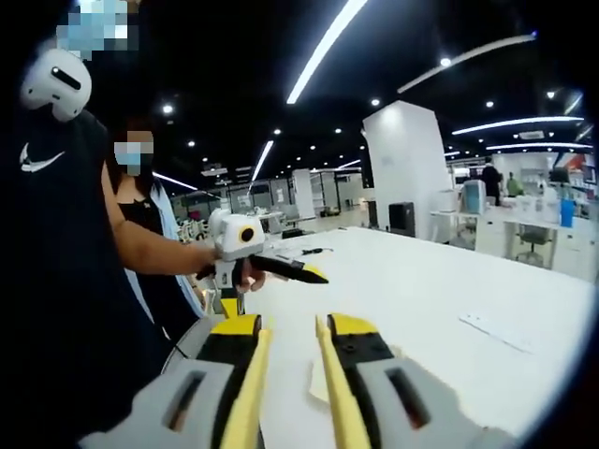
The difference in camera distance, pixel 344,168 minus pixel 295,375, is 518.6 cm.
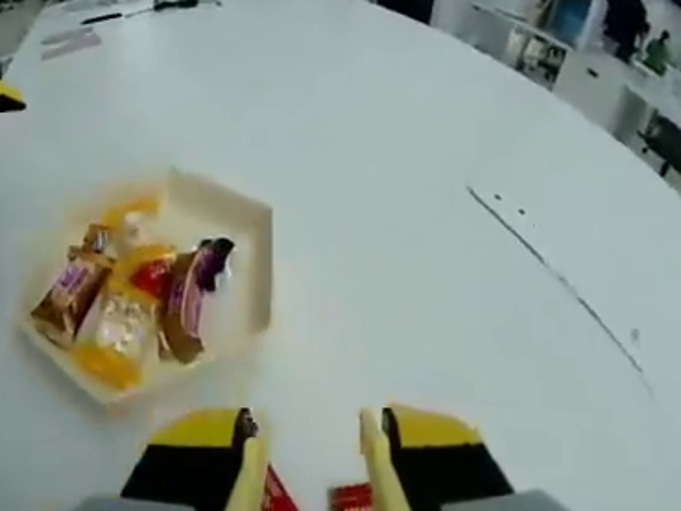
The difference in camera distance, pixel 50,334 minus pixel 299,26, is -62.2 cm.
